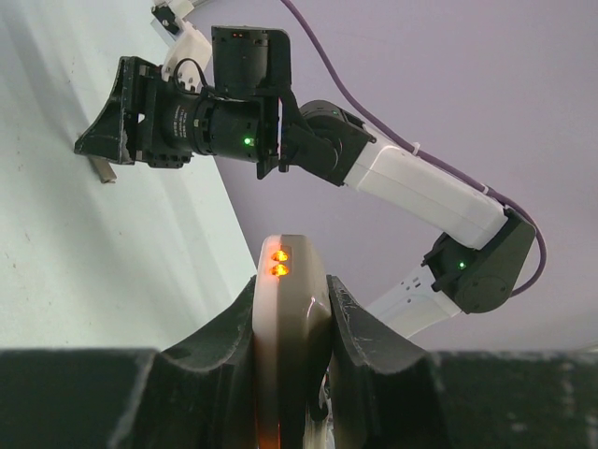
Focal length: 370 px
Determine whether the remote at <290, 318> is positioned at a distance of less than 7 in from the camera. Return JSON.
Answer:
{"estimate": true}
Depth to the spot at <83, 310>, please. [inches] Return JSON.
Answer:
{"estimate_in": 12.9}
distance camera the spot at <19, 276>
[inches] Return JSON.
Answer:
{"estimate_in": 11.1}
